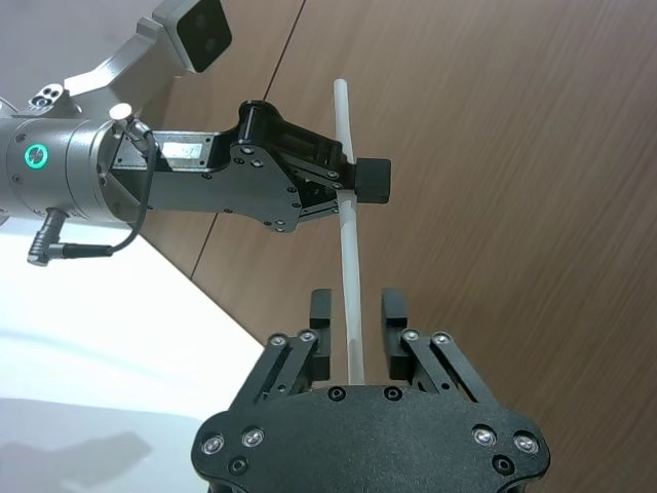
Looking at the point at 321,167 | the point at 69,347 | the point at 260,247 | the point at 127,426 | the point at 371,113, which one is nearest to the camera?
the point at 321,167

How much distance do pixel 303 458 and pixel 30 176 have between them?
0.730 ft

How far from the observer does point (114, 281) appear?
67.0 centimetres

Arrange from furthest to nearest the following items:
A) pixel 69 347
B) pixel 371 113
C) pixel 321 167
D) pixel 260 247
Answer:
pixel 260 247 → pixel 371 113 → pixel 69 347 → pixel 321 167

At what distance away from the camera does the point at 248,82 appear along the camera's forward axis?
82.9 cm

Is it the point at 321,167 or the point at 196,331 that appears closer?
the point at 321,167

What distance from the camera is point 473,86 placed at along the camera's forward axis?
516 millimetres

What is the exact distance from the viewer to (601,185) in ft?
1.373

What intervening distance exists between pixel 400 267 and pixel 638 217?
269 millimetres

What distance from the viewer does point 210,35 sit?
281mm

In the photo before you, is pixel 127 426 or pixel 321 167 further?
pixel 127 426

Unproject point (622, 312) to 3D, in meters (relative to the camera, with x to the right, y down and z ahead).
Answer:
(0.291, 0.066, 0.398)

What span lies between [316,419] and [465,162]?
461 millimetres

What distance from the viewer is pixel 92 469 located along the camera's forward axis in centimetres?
33.4

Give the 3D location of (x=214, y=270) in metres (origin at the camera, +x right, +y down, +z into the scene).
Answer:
(-0.232, 0.049, 0.805)

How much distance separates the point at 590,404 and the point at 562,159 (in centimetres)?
25.9

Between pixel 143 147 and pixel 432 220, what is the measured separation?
393mm

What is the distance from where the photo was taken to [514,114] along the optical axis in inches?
18.87

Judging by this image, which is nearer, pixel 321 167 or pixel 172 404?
pixel 321 167

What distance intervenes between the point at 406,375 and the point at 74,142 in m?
0.210

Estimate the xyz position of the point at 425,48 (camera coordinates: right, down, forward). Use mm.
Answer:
(135, -282, 571)

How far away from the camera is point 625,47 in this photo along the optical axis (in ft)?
1.380

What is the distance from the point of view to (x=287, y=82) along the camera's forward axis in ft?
2.439
